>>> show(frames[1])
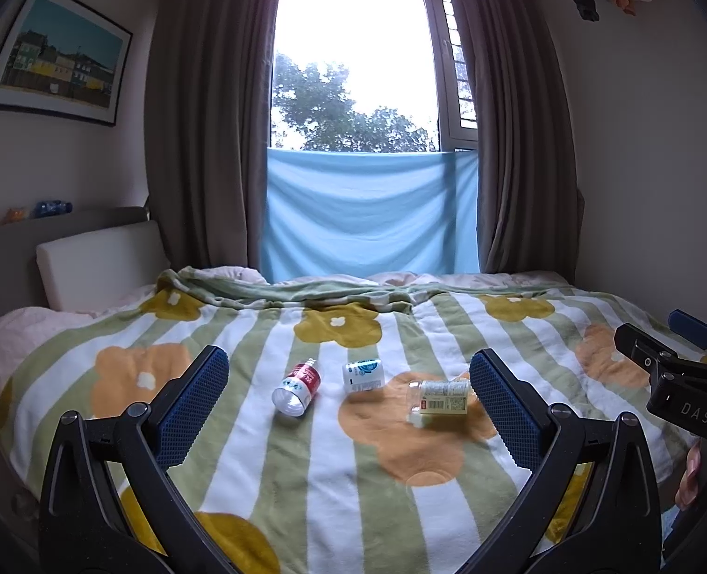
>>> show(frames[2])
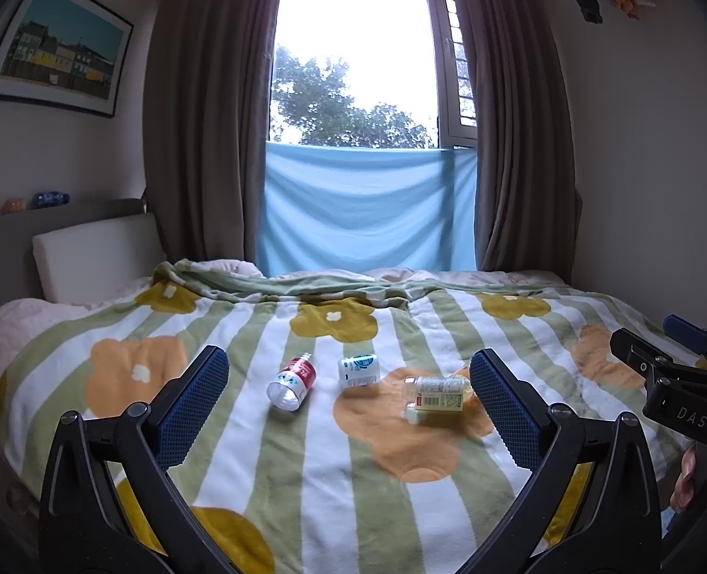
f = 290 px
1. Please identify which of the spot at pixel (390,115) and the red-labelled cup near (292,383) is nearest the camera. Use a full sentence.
Between the spot at pixel (390,115) and the red-labelled cup near (292,383), the one more in the foreground is the red-labelled cup near (292,383).
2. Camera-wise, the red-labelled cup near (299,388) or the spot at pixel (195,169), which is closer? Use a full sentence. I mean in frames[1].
Looking at the red-labelled cup near (299,388) and the spot at pixel (195,169), the camera sits closer to the red-labelled cup near (299,388).
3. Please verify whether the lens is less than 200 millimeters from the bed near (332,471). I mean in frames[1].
nope
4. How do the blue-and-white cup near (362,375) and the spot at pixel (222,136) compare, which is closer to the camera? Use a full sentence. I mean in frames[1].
Comparing the blue-and-white cup near (362,375) and the spot at pixel (222,136), the smaller distance from the camera belongs to the blue-and-white cup near (362,375).
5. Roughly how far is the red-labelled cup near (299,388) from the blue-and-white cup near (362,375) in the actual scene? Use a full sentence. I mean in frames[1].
Going straight from the red-labelled cup near (299,388) to the blue-and-white cup near (362,375) covers 126 millimeters.
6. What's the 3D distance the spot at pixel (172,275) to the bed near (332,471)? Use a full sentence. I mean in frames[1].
The vector from the spot at pixel (172,275) to the bed near (332,471) has a length of 860 millimeters.
